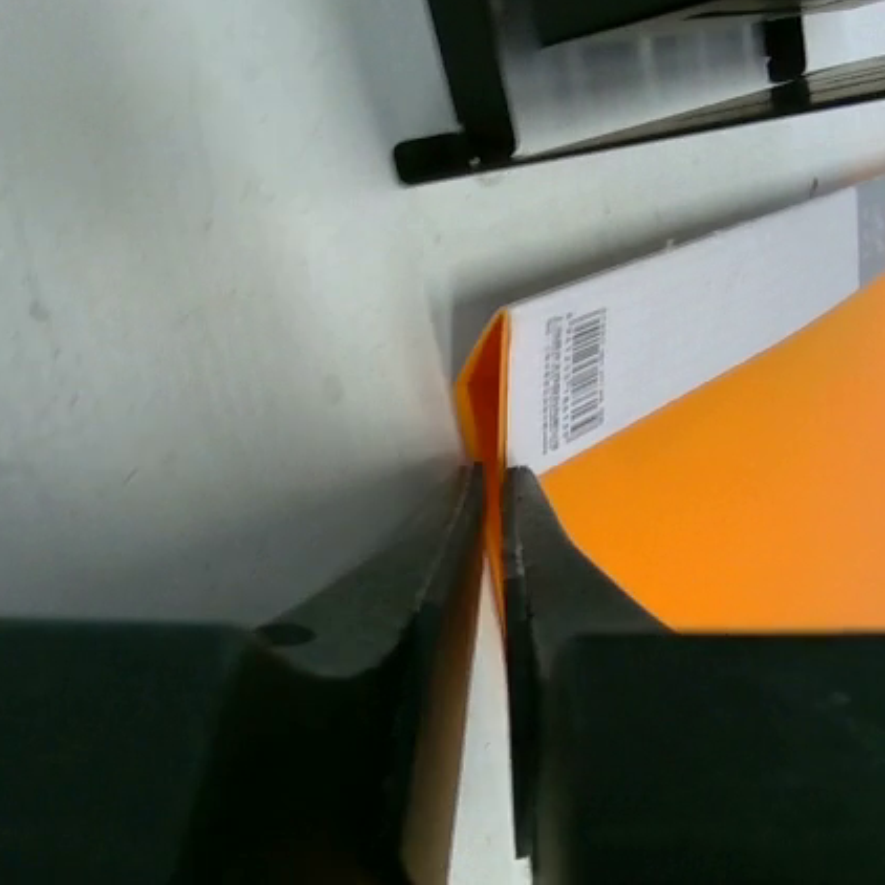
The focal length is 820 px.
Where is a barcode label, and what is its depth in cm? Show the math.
Position in the image: (573, 359)
Opposite edges: (574, 315), (574, 439)
Size in pixels = 439 - 315 = 124 px
Actual size ≈ 2.6 cm
Distance from the camera = focal length * actual size / size in pixels = 820 * 2.6 / 124 = 17.2 cm
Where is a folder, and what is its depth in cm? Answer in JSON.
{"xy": [722, 403], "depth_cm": 22.4}
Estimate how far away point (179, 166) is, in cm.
10.7
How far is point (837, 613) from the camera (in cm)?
31.6
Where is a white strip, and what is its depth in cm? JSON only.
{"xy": [695, 309], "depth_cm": 20.2}
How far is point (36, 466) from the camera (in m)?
0.094
